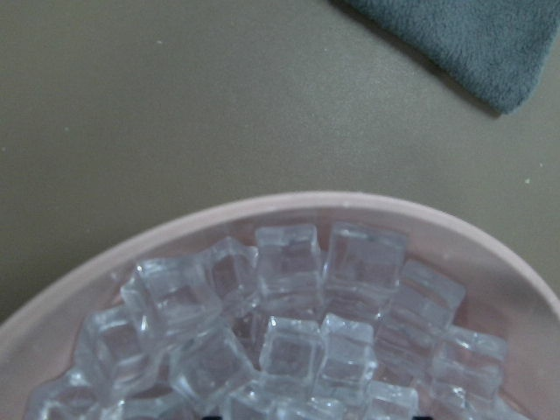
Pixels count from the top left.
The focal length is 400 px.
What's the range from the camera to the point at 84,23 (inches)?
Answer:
The camera is 6.5 inches from the point at 84,23.
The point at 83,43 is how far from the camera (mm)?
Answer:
Maybe 166 millimetres.
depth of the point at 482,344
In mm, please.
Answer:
It's roughly 159 millimetres from the lens.
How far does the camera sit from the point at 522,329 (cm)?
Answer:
Approximately 21.1 centimetres.
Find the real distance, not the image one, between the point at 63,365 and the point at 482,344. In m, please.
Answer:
Close to 0.161 metres.
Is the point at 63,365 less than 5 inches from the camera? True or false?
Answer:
False
